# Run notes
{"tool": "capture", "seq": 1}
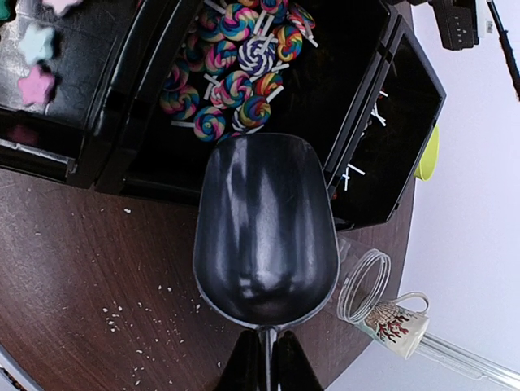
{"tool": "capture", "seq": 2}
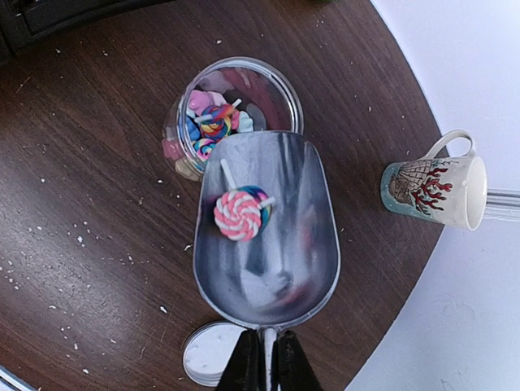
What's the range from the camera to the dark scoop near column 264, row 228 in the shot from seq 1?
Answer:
Roughly 0.114m.
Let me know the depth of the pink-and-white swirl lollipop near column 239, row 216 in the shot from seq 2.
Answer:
Roughly 0.117m.
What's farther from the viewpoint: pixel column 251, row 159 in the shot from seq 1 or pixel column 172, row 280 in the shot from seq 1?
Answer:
Pixel column 172, row 280 in the shot from seq 1.
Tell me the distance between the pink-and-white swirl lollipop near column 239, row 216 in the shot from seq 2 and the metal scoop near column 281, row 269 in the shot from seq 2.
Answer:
Roughly 0.028m.
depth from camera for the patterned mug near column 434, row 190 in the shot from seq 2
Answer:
Roughly 0.290m.
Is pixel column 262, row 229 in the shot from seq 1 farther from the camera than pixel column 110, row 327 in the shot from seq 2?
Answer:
No.
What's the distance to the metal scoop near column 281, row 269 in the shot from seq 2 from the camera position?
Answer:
Roughly 0.109m.
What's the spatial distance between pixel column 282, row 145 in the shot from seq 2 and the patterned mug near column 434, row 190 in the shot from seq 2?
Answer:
Roughly 0.254m.
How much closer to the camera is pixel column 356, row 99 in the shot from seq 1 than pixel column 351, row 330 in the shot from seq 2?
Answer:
0.218m.
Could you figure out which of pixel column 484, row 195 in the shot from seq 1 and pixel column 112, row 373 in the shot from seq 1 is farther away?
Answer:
Pixel column 484, row 195 in the shot from seq 1.
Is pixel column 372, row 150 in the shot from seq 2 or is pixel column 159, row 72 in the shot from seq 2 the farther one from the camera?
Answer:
Pixel column 372, row 150 in the shot from seq 2.
